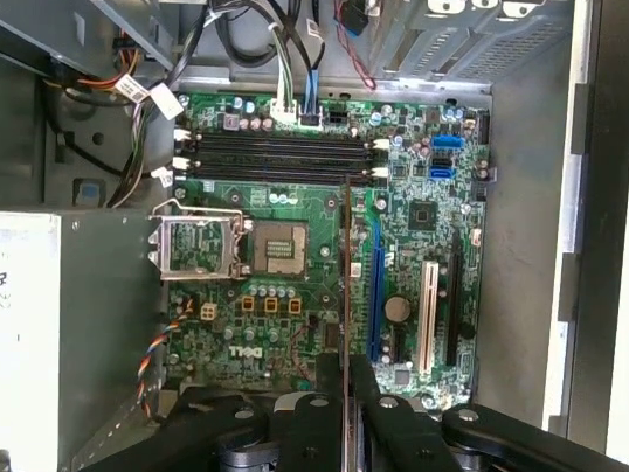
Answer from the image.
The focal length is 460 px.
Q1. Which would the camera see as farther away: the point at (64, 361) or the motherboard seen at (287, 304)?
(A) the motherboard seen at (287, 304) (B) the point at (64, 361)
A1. (A) the motherboard seen at (287, 304)

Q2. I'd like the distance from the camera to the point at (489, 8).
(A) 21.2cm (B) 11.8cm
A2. (A) 21.2cm

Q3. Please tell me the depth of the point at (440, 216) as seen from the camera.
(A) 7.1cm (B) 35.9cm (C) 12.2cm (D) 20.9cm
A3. (B) 35.9cm

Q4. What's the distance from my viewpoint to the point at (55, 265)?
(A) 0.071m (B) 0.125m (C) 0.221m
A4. (C) 0.221m

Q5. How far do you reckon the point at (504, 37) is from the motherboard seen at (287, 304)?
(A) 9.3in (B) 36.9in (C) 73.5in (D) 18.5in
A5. (A) 9.3in

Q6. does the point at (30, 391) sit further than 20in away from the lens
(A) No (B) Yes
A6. (A) No

